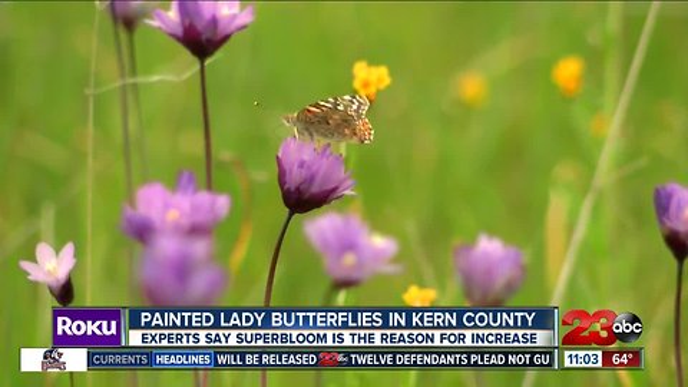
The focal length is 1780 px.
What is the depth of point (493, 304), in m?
0.727
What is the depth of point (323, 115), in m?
0.695
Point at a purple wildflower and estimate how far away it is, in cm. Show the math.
Pixel: (174, 209)
Opposite edges: (123, 217), (230, 202)
Span in pixels = √((230 − 123)² + (217 − 202)²) = 108 px
Real span ≈ 3.8 cm
Depth = focal length × real span / span in pixels = 1780 × 3.8 / 108 = 62.6 cm
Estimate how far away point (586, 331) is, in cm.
75.4
